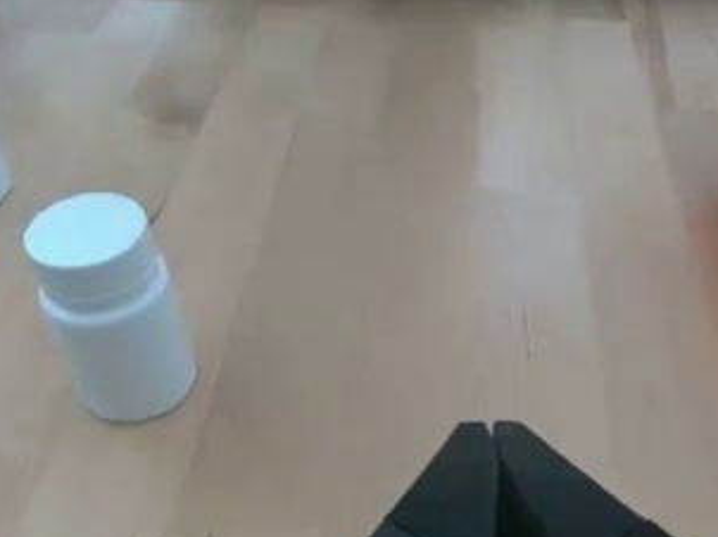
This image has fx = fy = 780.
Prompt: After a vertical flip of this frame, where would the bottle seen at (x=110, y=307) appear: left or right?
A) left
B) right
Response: A)

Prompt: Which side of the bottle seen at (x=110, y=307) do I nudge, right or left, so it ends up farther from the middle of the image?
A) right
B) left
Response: A)

